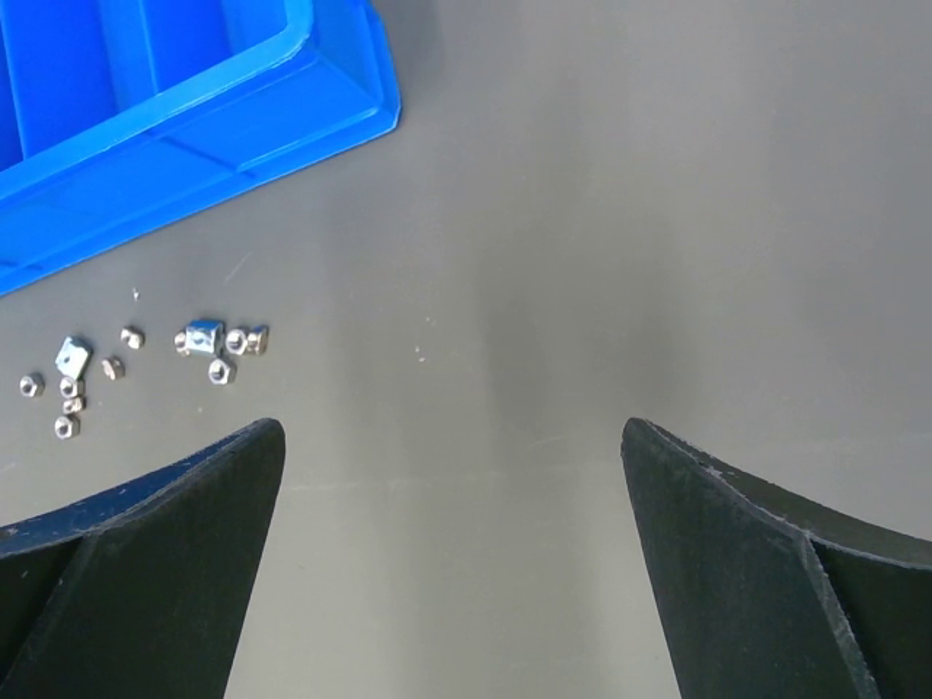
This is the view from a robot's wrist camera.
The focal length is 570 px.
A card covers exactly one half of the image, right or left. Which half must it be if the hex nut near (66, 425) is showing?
Right
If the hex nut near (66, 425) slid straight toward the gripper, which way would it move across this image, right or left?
Right
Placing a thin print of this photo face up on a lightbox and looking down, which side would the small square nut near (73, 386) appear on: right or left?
Left
